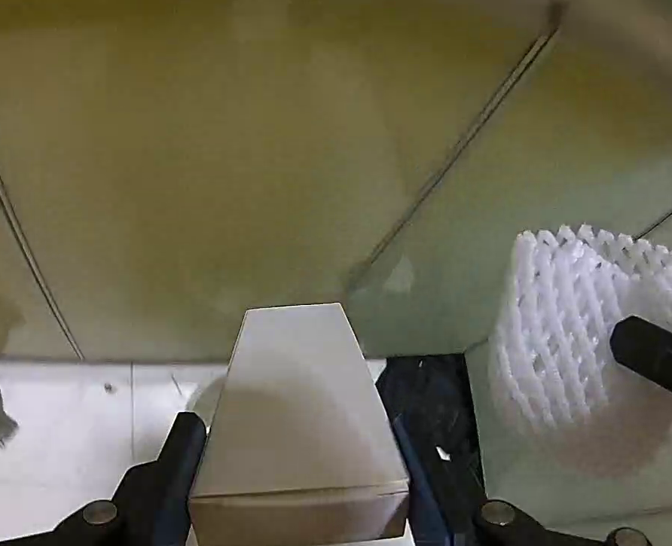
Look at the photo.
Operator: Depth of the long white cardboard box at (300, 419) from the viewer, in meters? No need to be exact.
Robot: 0.12 m
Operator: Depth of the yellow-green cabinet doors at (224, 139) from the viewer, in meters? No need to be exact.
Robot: 0.33 m
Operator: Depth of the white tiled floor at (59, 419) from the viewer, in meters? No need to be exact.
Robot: 0.61 m
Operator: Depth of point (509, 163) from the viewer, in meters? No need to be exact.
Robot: 0.39 m
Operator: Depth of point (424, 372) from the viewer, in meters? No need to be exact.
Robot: 0.83 m
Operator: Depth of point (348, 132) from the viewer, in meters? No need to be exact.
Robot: 0.34 m
